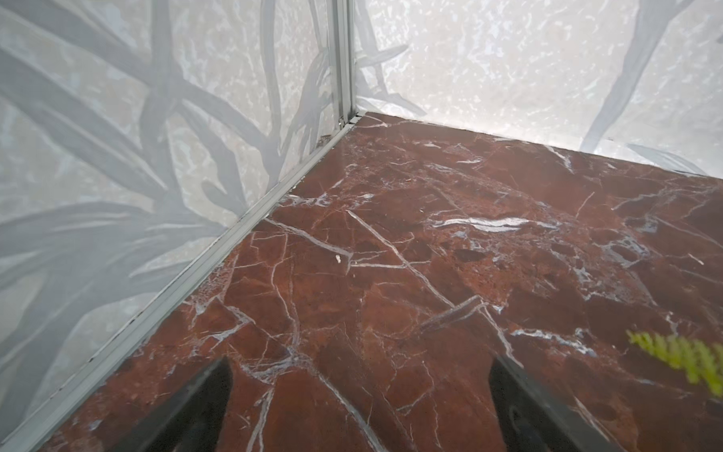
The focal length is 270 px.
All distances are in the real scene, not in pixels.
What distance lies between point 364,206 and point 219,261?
0.152m

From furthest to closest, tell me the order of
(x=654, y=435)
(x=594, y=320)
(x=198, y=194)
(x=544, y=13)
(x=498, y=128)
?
(x=498, y=128) > (x=544, y=13) > (x=198, y=194) > (x=594, y=320) > (x=654, y=435)

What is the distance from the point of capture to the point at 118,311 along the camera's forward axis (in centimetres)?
25.1

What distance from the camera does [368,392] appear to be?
176 millimetres

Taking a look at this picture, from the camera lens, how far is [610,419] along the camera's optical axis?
0.165 metres

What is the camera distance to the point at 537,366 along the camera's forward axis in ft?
0.608

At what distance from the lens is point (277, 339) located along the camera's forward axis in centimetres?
19.9

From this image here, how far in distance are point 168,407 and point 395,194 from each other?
0.269 m

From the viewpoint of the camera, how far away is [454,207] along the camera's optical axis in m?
0.295

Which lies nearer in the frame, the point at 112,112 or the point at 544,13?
the point at 112,112

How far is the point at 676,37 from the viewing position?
0.976 feet

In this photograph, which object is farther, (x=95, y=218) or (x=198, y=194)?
(x=198, y=194)

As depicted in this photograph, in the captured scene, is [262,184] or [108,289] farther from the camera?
[262,184]

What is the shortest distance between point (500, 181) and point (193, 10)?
35.6 centimetres

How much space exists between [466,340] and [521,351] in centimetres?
3.8

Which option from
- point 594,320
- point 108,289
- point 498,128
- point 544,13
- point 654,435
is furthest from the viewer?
point 498,128

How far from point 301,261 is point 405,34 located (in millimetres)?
360

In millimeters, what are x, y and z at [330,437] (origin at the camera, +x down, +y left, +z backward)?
(116, 18, -160)

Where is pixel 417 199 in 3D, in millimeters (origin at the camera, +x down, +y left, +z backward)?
(-29, -64, -305)

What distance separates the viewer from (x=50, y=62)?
0.171m

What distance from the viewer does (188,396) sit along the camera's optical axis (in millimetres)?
74

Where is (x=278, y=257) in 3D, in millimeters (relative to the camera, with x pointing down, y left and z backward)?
(27, 77, -251)

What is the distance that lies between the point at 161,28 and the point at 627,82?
51.5cm
